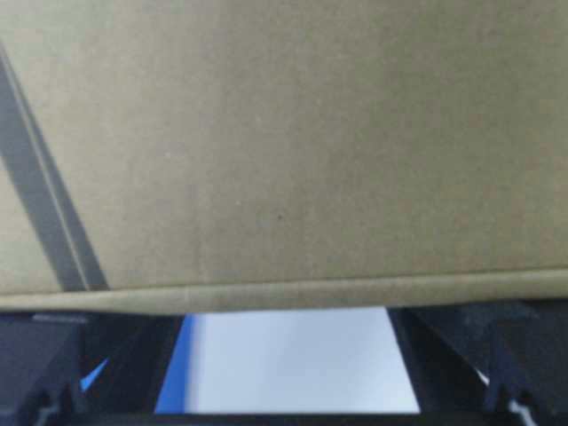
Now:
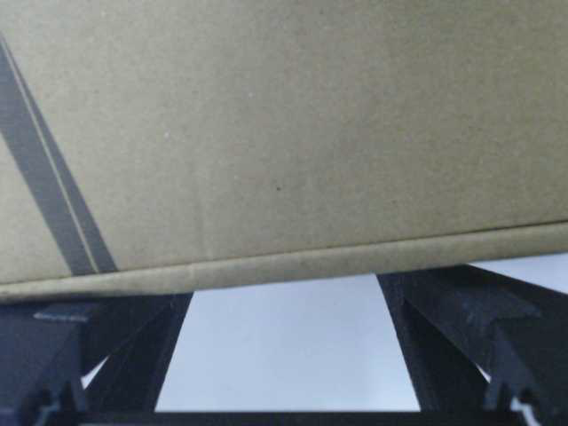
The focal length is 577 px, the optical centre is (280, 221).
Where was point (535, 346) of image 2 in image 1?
on the gripper
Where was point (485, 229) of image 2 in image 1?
moved
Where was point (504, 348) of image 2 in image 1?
on the gripper
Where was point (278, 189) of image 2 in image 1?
moved
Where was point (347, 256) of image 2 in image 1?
moved
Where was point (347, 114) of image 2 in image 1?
moved
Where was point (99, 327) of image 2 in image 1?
on the gripper
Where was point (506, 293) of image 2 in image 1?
on the gripper
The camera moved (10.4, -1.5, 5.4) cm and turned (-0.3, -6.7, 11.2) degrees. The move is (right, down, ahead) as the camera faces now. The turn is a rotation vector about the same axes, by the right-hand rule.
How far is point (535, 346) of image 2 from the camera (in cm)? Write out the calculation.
In image 1: it moves with the camera, so can't triangulate
Estimated depth: about 8.4 cm
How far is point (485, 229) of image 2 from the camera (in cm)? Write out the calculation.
In image 1: it moved, so can't triangulate
Estimated depth: about 9.2 cm
